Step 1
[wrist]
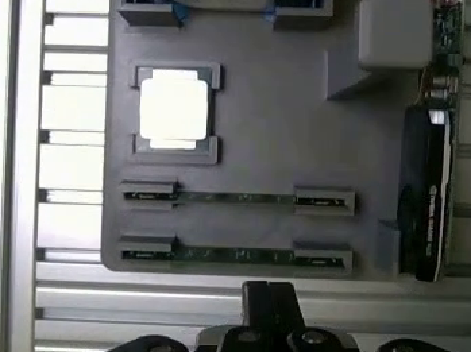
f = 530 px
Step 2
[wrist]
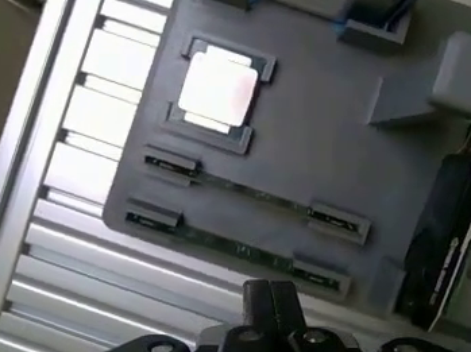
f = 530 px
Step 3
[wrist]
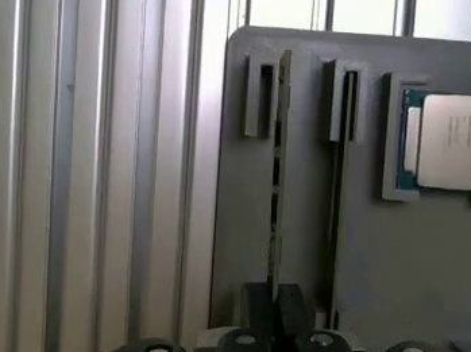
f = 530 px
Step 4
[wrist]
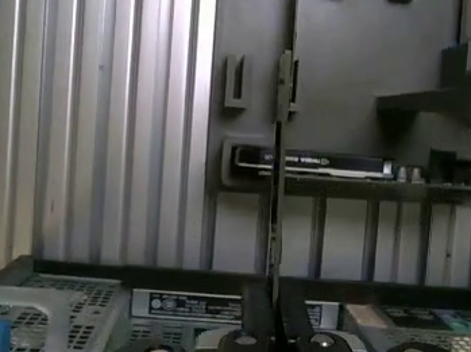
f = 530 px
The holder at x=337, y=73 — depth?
Roughly 370 mm
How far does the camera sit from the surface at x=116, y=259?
Roughly 382 mm
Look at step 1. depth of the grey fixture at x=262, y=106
Roughly 343 mm
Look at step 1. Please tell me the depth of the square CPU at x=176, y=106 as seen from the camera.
Roughly 331 mm
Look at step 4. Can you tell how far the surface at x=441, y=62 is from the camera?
Roughly 372 mm
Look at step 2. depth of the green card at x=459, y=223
Roughly 267 mm
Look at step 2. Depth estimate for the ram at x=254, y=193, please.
Roughly 339 mm
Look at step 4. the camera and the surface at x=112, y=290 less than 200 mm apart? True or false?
False
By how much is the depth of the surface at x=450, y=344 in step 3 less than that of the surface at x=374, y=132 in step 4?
115 mm
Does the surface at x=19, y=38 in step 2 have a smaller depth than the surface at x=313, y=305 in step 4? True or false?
False
